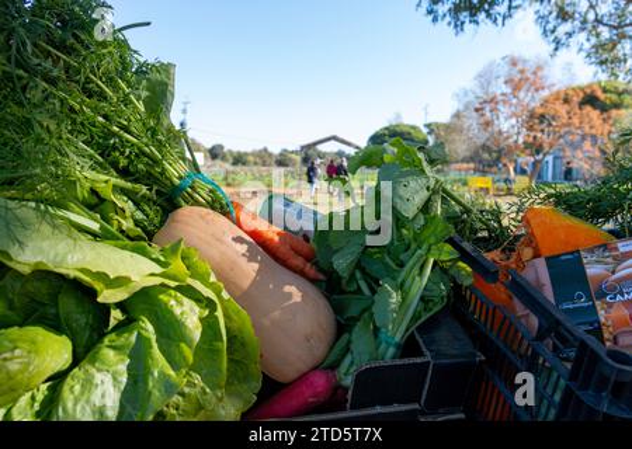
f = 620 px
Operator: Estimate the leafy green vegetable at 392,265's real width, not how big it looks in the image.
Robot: 16.4 centimetres
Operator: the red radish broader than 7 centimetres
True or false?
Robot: false
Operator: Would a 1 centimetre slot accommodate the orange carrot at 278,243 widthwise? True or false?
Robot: false
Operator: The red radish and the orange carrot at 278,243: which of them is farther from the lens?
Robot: the orange carrot
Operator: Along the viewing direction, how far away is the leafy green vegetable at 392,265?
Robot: 63.3 centimetres
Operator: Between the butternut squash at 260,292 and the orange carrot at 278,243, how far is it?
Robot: 8.8 centimetres
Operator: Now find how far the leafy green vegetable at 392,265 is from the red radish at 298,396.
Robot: 16.2 centimetres
